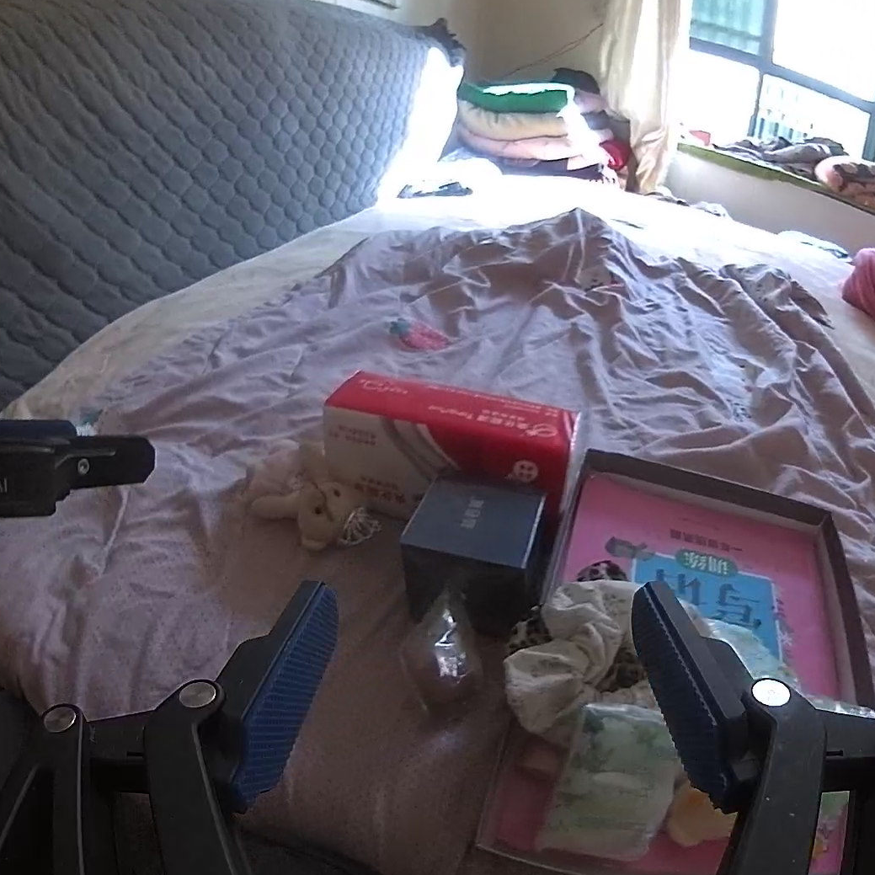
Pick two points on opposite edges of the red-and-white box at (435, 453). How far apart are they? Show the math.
True span ≈ 17.8 cm
Endpoints: (324, 434), (575, 477)
Span in the image = √((575 − 324)² + (477 − 434)²) = 255 px
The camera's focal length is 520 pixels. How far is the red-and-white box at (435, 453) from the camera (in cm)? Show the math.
Depth = focal length × true span ÷ span in the image = 520 × 17.8 ÷ 255 = 36.3 cm
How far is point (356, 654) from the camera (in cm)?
28.8
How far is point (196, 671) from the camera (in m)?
0.256
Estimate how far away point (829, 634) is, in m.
0.305
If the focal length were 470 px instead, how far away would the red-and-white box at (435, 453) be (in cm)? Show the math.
Depth = focal length × true span ÷ span in the image = 470 × 17.8 ÷ 255 = 32.8 cm
